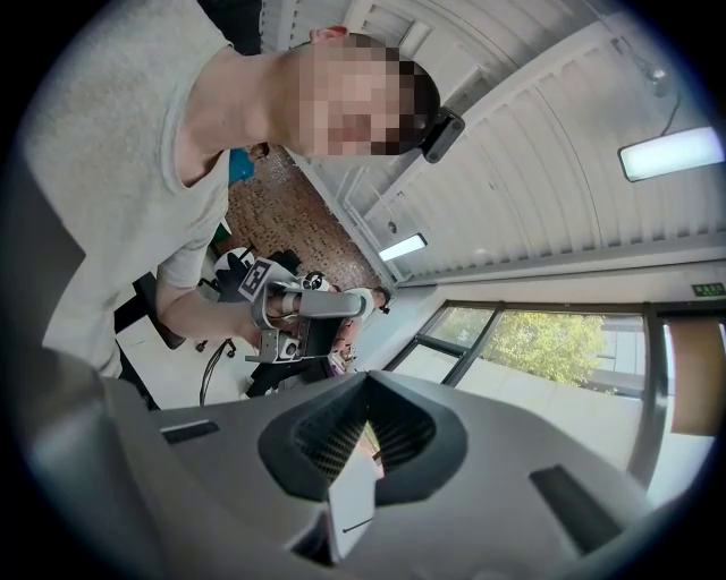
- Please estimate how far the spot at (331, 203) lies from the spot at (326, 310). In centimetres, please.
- 378.4cm.
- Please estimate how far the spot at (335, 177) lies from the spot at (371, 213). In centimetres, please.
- 116.9cm.
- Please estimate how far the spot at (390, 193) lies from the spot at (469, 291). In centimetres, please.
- 176.5cm.
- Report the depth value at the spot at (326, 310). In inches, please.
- 7.7in.
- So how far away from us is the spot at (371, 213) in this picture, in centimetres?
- 294.5cm.
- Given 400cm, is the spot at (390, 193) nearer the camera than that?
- Yes.
